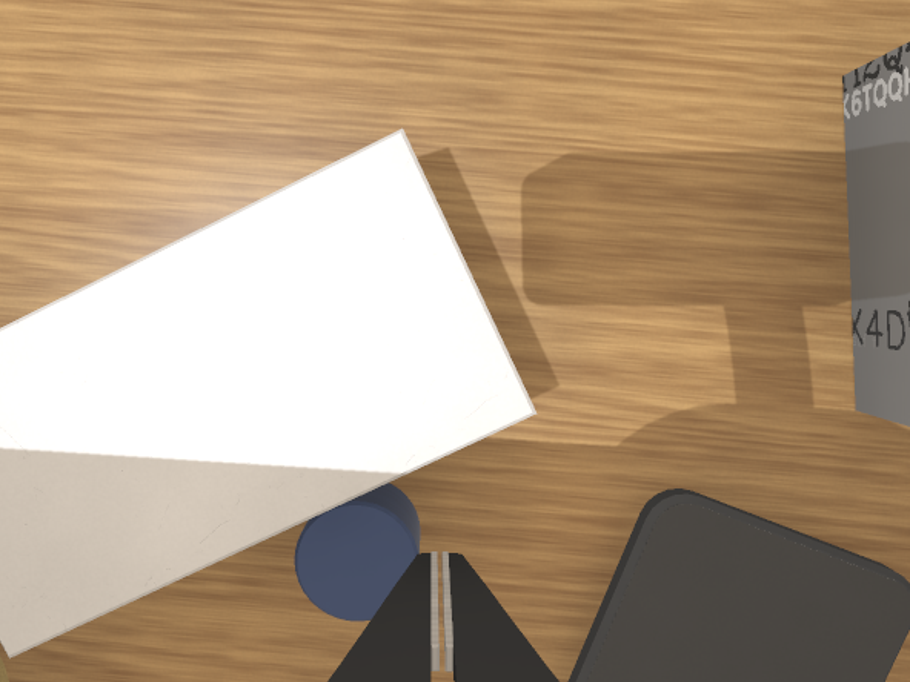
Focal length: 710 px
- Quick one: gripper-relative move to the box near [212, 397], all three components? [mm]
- Left by 48 mm, up by 36 mm and back by 2 mm.
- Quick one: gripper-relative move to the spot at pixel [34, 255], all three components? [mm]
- Left by 105 mm, up by 66 mm and forward by 37 mm.
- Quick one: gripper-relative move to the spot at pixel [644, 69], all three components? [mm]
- Right by 51 mm, up by 112 mm and forward by 38 mm.
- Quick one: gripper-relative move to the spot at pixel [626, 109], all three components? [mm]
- Right by 47 mm, up by 102 mm and forward by 38 mm.
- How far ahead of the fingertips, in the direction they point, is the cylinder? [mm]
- 12 mm.
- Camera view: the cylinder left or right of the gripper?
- Left.
